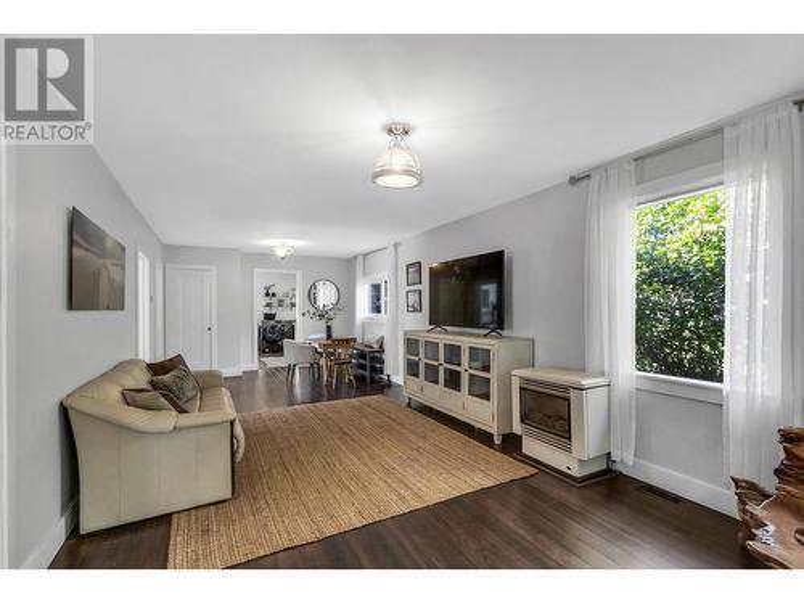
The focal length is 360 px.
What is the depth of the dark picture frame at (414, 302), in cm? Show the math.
Edges: (414, 288), (414, 312)
Actual size ≈ 37.5 cm
Size in the image = 312 - 288 = 24 px
Depth = focal length × actual size / size in the image = 360 × 37.5 / 24 = 562.5 cm
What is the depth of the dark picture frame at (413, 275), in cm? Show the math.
Edges: (413, 262), (413, 286)
Actual size ≈ 37.6 cm
Size in the image = 286 - 262 = 24 px
Depth = focal length × actual size / size in the image = 360 × 37.6 / 24 = 564.0 cm
